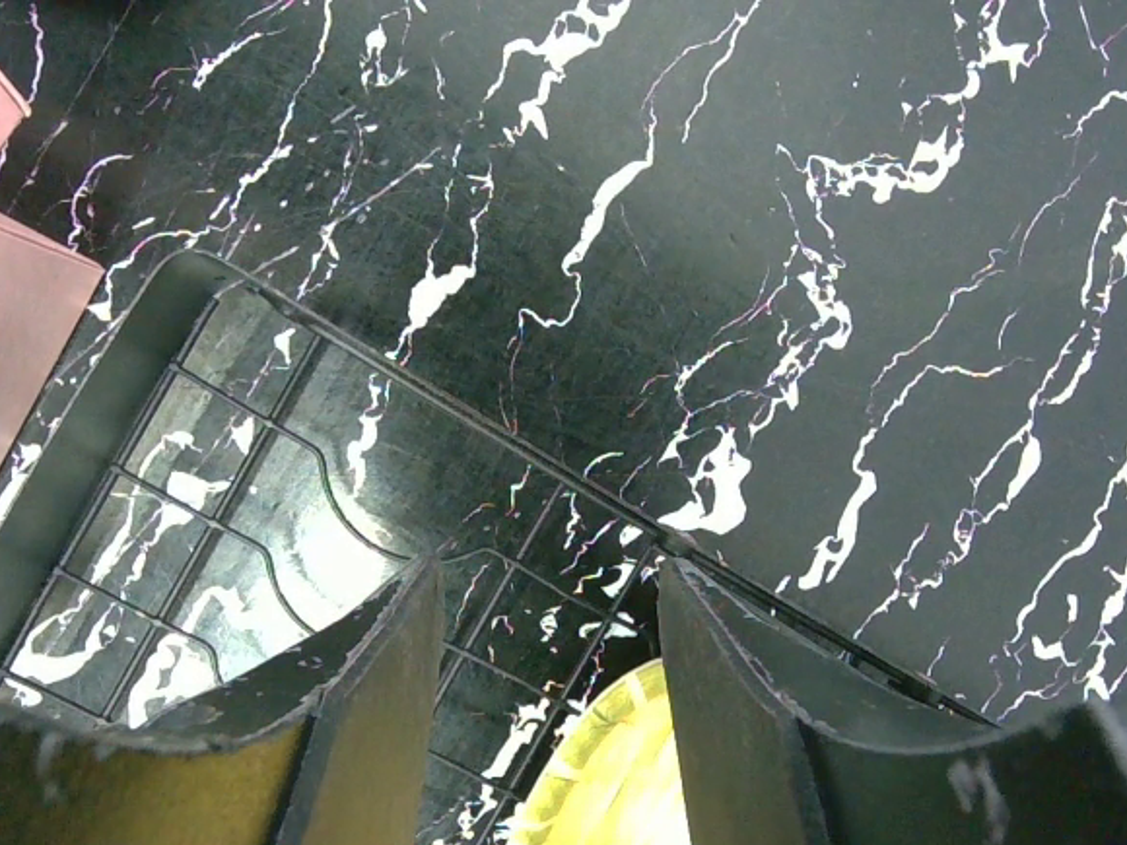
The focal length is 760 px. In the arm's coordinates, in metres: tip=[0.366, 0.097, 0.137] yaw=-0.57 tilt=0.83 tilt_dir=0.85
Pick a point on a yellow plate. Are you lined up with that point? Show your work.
Yellow plate: pixel (609, 836)
Going straight down, the gripper lands at: (496, 510)
Gap right in the picture ≈ 0.034 m
Gap up in the picture ≈ -0.107 m
Picture right, in the arm's axes = (cos(yaw), sin(yaw)) = (cos(-0.57), sin(-0.57)) = (0.842, -0.540)
Picture up, in the arm's axes = (-sin(yaw), cos(yaw)) = (0.540, 0.842)
Move = gap right * picture right + gap up * picture up = 0.034 * (0.842, -0.540) + (-0.107) * (0.540, 0.842) = (-0.029, -0.108) m
New position = tip + move = (0.366, 0.097) + (-0.029, -0.108) = (0.337, -0.011) m
Distance to move = sqrt((-0.029)^2 + (-0.108)^2) = 0.112 m
Lined up (within 0.02 m)? 0.112 >= 0.02, so no
